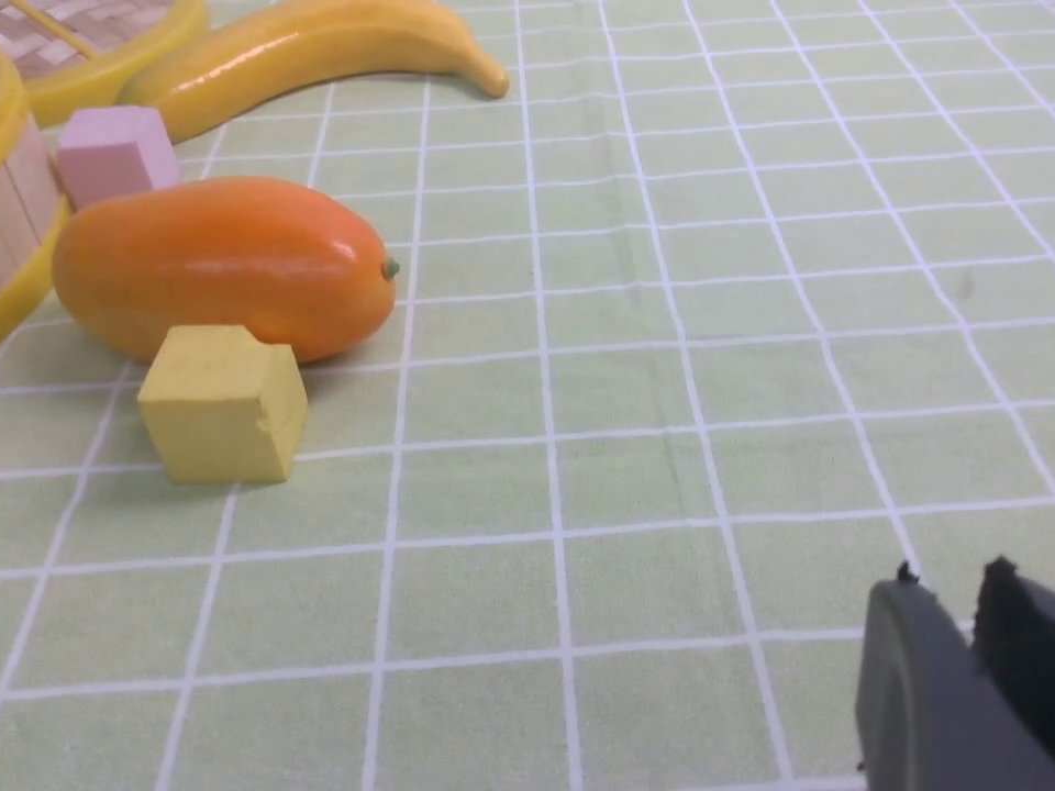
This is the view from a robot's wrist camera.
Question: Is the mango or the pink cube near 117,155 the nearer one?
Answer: the mango

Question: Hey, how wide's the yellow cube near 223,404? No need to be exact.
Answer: 5 centimeters

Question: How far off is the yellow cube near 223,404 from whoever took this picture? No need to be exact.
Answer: 29 centimeters

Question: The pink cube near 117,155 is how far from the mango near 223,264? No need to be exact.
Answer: 13 centimeters

